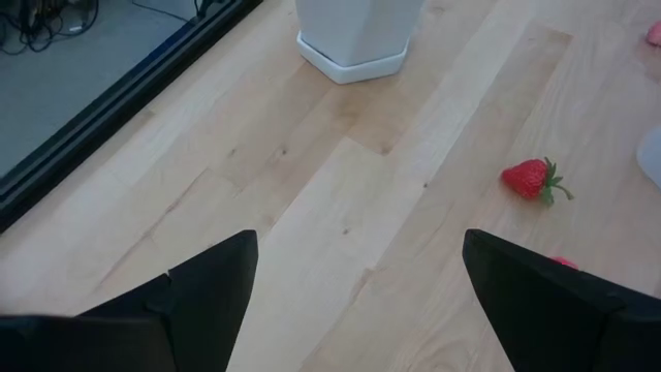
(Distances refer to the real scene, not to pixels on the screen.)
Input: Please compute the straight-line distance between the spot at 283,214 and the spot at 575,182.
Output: 26.8cm
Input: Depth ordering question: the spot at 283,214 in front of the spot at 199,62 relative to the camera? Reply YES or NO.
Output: YES
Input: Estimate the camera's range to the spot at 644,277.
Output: 26.4cm
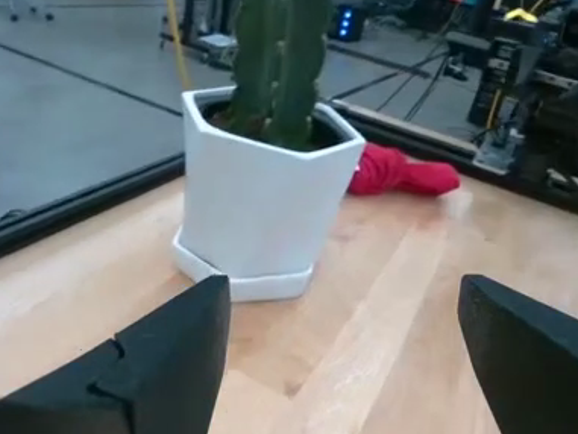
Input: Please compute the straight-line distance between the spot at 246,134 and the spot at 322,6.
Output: 10.4cm
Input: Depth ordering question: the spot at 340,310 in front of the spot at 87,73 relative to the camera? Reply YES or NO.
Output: YES
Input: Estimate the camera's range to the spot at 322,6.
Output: 31.7cm
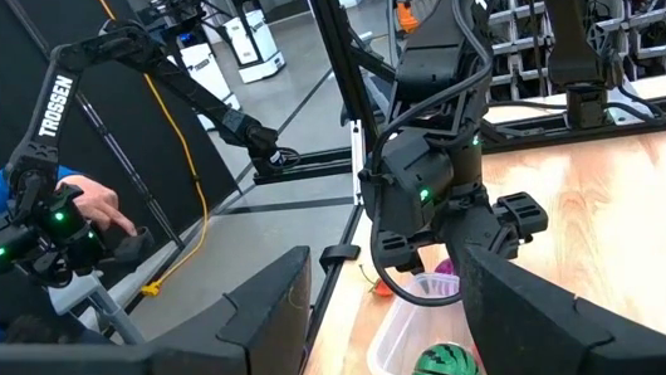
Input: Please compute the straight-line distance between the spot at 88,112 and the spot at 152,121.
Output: 33.9cm
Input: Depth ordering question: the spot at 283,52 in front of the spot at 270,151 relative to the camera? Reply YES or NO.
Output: NO
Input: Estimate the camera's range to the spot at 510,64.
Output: 213.8cm
